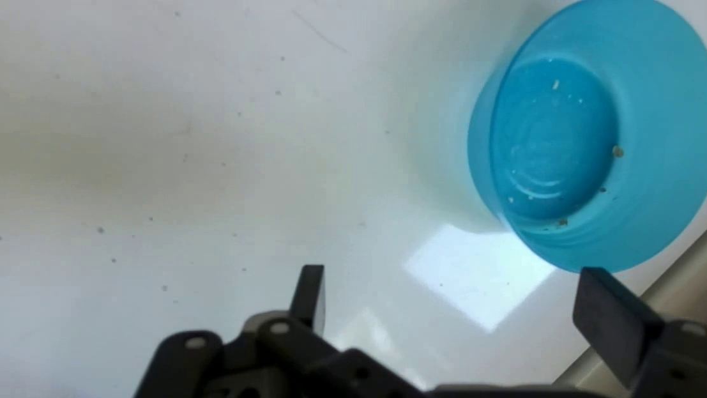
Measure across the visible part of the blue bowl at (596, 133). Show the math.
Physical size ≈ 12.5 cm
Edge pixels: (520, 48), (691, 218)
Size in the image = sqrt((691 - 520)^2 + (218 - 48)^2) = 241 px
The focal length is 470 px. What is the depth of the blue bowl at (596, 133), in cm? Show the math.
Distance = focal length * physical size / size in the image = 470 * 12.5 / 241 = 24.4 cm
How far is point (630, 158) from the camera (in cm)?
26.0
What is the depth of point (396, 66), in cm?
22.8
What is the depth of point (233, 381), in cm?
11.0
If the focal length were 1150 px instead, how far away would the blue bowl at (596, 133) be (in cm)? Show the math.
Distance = focal length * physical size / size in the image = 1150 * 12.5 / 241 = 59.6 cm
